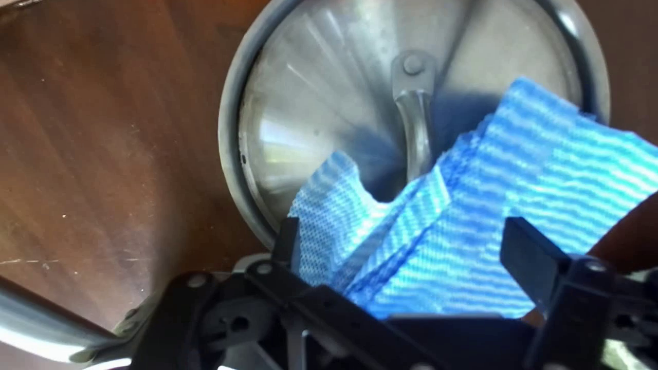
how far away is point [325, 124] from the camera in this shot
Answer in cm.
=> about 19.6 cm
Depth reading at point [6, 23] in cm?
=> about 18.4 cm
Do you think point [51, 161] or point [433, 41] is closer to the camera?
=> point [433, 41]
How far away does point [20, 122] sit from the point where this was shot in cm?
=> about 20.7 cm
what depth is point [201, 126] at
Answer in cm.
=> about 20.2 cm
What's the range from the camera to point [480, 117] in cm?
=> about 18.8 cm
